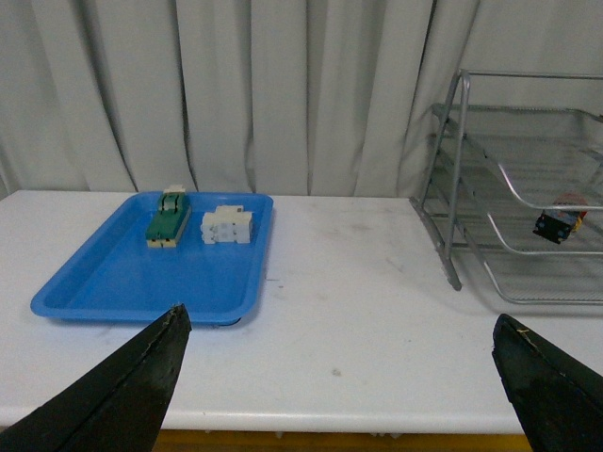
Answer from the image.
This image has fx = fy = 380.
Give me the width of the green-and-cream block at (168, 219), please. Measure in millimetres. 53
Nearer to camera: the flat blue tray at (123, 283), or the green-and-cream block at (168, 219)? flat blue tray
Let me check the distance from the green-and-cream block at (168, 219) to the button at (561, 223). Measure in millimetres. 557
